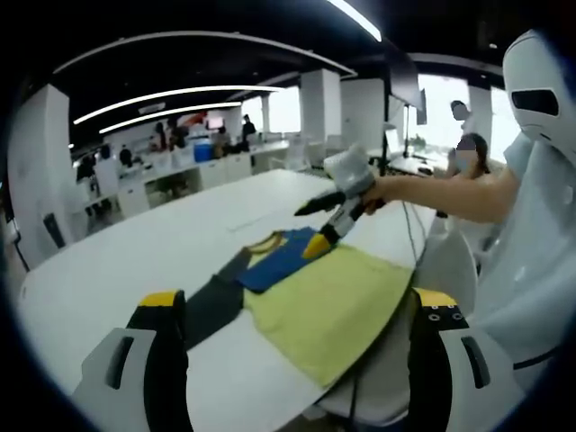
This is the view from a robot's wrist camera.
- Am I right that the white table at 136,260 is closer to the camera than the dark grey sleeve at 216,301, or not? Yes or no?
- No
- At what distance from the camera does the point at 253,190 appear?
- It's roughly 42.9 inches from the lens.
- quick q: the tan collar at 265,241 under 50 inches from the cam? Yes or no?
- Yes
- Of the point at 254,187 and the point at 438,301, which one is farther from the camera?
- The point at 254,187 is farther.
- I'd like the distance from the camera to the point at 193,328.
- 12.0 inches, roughly.
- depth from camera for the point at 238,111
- It's 242.1 inches away.
